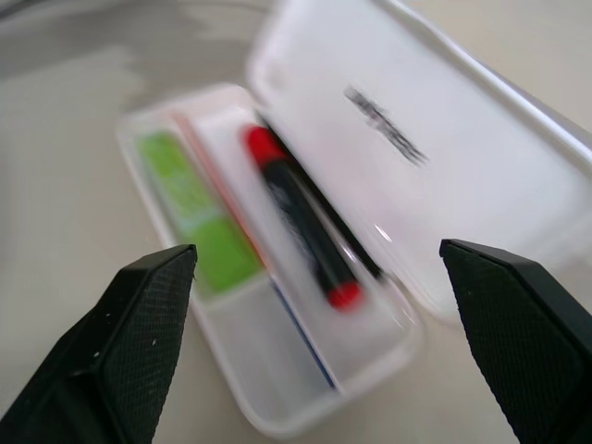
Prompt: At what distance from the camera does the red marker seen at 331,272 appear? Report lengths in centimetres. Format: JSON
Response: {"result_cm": 18.4}

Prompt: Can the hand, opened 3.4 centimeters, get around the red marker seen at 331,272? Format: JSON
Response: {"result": true}

